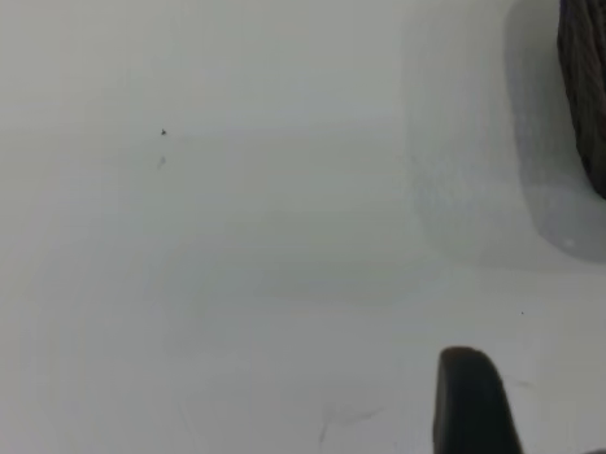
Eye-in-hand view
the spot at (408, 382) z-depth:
46.4 centimeters
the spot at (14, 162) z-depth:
53.9 centimeters
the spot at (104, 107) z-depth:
55.7 centimeters
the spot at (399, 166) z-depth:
52.8 centimeters
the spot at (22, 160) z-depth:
54.0 centimeters
